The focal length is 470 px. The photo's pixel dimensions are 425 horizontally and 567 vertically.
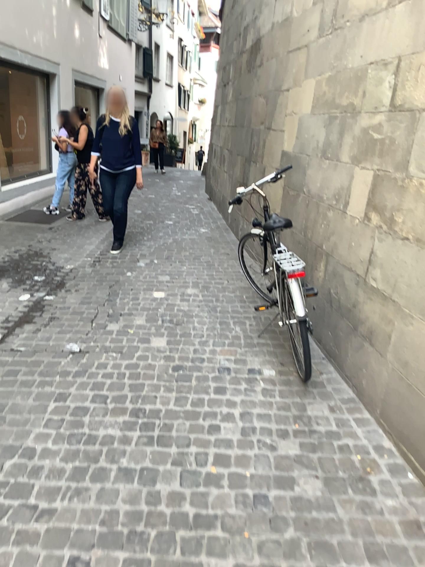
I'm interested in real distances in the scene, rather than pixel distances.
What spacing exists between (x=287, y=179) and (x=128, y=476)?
285 cm

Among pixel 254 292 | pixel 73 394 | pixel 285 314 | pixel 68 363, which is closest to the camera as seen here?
pixel 73 394

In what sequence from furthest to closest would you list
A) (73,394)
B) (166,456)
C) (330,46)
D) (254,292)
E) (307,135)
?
(254,292), (307,135), (330,46), (73,394), (166,456)

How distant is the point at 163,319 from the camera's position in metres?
3.58

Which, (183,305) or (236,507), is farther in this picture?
(183,305)

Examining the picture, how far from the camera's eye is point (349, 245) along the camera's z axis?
2.86 m

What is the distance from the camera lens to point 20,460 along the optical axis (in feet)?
6.78

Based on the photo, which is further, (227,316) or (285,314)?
(227,316)

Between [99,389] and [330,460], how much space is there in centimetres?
129

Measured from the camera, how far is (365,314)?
2.60 metres

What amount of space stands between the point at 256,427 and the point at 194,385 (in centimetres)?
50

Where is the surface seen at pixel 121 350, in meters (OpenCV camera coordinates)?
(-0.60, 0.48, 3.10)

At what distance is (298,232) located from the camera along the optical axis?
12.2 ft

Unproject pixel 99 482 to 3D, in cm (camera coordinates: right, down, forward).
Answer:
(-47, 86, 197)

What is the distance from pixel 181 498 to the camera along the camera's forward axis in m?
1.90

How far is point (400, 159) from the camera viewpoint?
92.1 inches

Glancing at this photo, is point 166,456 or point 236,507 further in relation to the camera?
point 166,456

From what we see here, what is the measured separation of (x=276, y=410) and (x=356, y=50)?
2207 millimetres

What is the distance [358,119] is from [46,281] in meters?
2.98

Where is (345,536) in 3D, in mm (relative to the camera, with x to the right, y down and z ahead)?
(501, 969, 1752)

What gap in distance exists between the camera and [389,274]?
2.39m

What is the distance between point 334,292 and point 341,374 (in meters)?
0.53

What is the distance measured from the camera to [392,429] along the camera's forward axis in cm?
227
